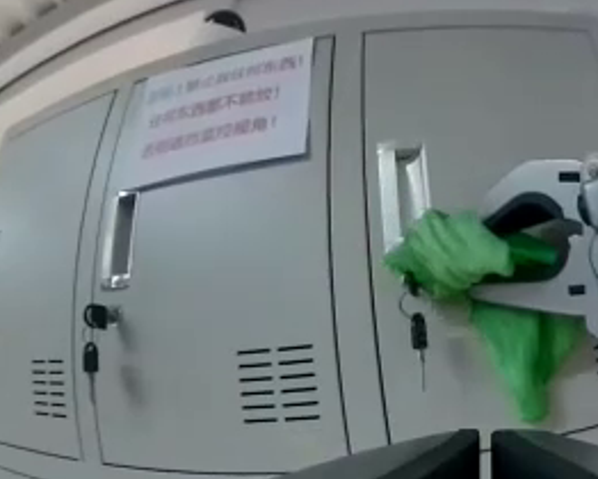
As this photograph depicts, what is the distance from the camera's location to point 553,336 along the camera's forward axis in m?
0.196

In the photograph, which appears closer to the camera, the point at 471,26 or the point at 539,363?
the point at 539,363

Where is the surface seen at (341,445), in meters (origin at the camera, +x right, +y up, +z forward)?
(0.021, -0.161, 0.253)

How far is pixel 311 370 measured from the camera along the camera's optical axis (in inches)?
10.94

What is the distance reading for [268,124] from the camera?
0.360 metres

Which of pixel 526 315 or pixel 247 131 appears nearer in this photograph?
pixel 526 315

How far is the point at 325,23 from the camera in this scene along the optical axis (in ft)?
1.263

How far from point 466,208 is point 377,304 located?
11.1cm

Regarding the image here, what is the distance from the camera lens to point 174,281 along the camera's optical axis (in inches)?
13.72

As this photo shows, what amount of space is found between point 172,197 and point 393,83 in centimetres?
24.6

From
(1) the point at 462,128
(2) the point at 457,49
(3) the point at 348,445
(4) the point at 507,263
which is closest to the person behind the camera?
(4) the point at 507,263

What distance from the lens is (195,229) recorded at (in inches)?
14.01

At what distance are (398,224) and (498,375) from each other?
0.150 metres

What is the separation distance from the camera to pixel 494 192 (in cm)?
20.3

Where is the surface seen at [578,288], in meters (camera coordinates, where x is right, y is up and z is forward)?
(0.154, -0.028, 0.150)

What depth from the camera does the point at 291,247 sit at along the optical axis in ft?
1.028

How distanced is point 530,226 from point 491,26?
0.264 m

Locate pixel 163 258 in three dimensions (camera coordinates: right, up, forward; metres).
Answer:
(-0.131, -0.017, 0.361)

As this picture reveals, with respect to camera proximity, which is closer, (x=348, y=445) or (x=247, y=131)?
(x=348, y=445)

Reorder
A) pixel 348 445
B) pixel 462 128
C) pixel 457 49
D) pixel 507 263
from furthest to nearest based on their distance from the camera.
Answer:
1. pixel 457 49
2. pixel 462 128
3. pixel 348 445
4. pixel 507 263

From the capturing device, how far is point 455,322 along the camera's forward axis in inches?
9.64

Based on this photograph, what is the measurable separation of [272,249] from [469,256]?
0.177 metres

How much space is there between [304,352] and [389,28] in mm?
343
